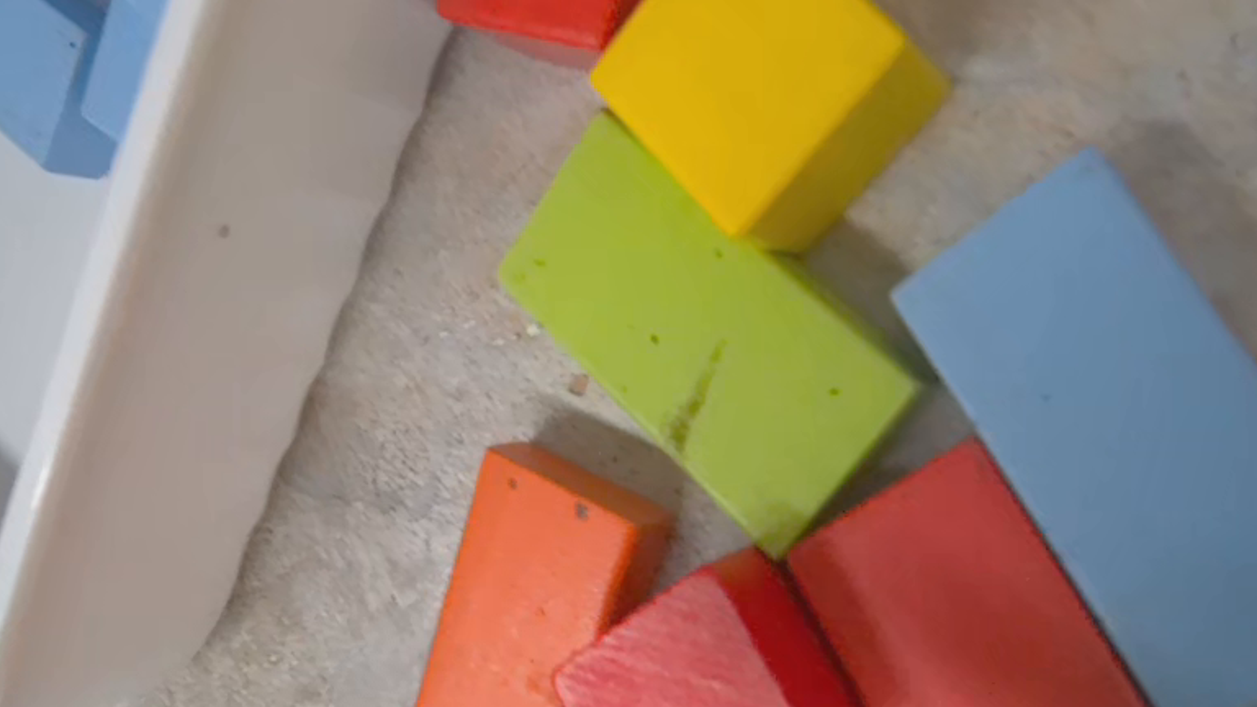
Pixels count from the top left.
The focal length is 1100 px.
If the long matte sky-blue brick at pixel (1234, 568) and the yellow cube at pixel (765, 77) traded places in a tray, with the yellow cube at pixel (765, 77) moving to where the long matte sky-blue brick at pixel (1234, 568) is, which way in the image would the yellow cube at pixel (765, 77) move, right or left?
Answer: right
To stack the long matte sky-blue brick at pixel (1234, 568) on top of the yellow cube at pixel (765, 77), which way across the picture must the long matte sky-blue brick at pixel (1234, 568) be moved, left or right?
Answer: left
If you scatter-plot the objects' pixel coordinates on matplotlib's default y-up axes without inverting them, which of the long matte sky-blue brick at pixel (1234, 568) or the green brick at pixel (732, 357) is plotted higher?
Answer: the long matte sky-blue brick
